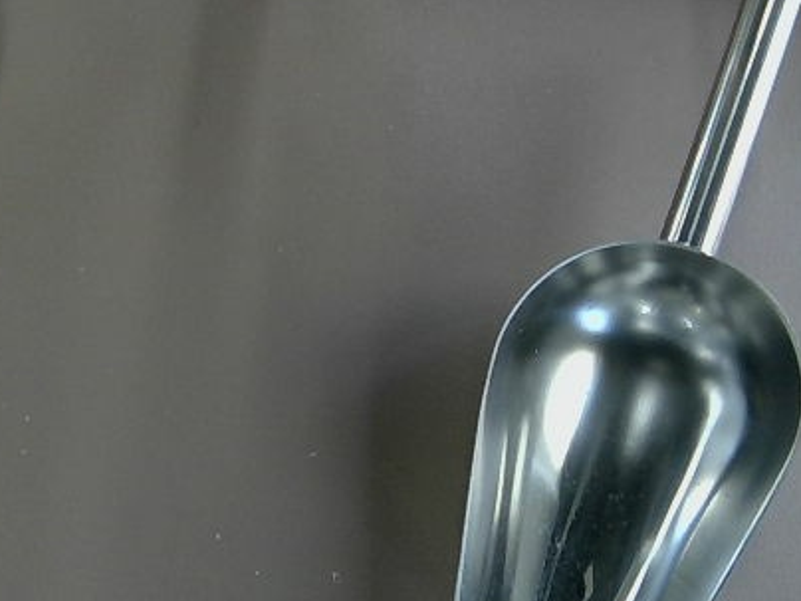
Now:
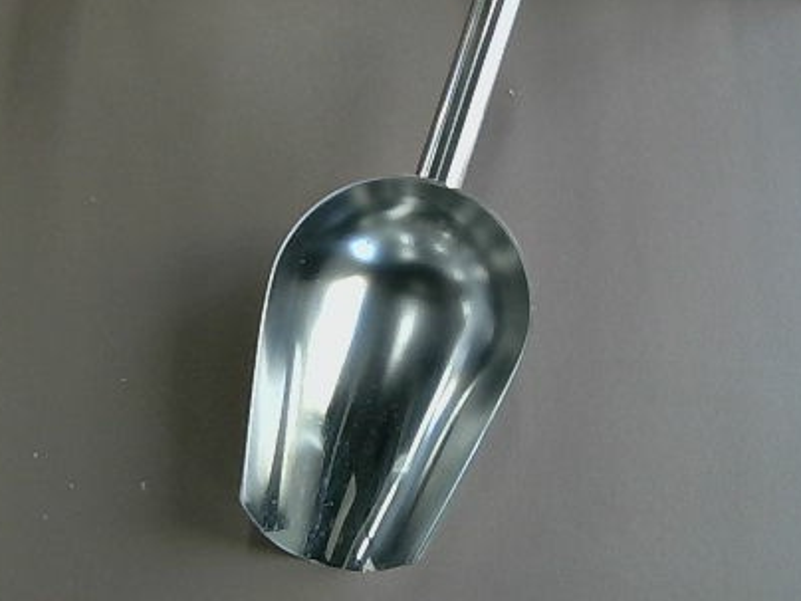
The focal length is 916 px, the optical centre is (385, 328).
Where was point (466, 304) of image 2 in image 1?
[716, 385]
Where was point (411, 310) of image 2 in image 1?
[649, 390]
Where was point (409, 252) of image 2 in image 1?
[647, 323]
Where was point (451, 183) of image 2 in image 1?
[707, 249]
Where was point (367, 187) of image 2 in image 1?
[605, 252]
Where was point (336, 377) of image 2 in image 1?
[560, 466]
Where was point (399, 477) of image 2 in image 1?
[636, 585]
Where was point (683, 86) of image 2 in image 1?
out of view
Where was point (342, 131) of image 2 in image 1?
[555, 176]
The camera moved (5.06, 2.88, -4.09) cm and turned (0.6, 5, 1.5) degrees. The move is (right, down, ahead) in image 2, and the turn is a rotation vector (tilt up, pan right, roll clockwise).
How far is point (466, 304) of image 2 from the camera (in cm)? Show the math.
Match in image 1: (716, 385)
Lens distortion: small
Without the rotation = (716, 385) rotated by (-0.6, -5, -1.5) degrees = (630, 386)
Disparity in x = 630 − 466 = 164 px
Pixels from centre = 630 − 385 = 245 px
Depth = (focal length × move right − pixels from centre × move ahead) ÷ disparity = (916 × 5.06 − 245 × (-4.09)) ÷ 164 = (4634.96 − (-1002.05)) ÷ 164 = 5637.01 ÷ 164 = 34.4 cm
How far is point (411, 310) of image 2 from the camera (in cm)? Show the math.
Match in image 1: (649, 390)
Lens distortion: small
Without the rotation = (649, 390) rotated by (-0.6, -5, -1.5) degrees = (566, 392)
Disparity in x = 566 − 411 = 155 px
Pixels from centre = 566 − 385 = 181 px
Depth = (focal length × move right − pixels from centre × move ahead) ÷ disparity = (916 × 5.06 − 181 × (-4.09)) ÷ 155 = (4634.96 − (-740.29)) ÷ 155 = 5375.25 ÷ 155 = 34.7 cm
